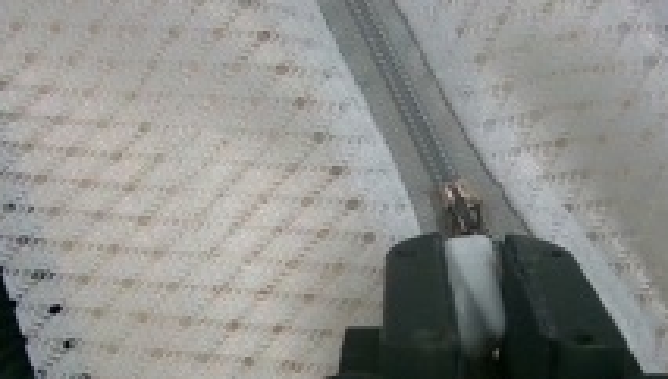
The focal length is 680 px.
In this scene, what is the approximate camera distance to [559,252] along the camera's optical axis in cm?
8.9

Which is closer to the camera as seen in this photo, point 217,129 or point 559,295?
point 559,295

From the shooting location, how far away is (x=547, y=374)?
69 millimetres

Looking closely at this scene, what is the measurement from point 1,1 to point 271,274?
0.073 m

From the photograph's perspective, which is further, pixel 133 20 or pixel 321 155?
pixel 133 20

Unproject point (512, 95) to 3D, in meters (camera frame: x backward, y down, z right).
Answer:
(-0.110, -0.015, 0.029)

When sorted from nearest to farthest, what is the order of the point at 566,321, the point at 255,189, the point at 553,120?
the point at 566,321 < the point at 553,120 < the point at 255,189

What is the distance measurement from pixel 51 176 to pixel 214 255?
0.105 feet

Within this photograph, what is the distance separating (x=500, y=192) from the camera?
10.0cm

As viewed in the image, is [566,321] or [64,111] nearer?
[566,321]

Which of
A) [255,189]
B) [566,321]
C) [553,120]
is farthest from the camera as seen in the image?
[255,189]

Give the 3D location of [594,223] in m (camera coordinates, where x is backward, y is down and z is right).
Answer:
(-0.097, 0.005, 0.039)

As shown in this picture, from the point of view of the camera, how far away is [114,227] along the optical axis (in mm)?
123

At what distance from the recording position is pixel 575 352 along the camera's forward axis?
0.222 ft

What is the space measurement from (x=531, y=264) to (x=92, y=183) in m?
0.079

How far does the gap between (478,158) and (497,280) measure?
23 millimetres

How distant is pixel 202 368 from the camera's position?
4.52 inches

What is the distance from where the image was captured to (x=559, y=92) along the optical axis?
0.112 meters

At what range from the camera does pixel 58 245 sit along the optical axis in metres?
0.123

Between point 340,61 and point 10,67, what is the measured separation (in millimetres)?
60

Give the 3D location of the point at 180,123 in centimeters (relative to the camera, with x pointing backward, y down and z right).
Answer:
(-12.7, -1.1, -2.7)

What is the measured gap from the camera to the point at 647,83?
0.367ft

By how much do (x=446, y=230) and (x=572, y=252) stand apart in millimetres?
19
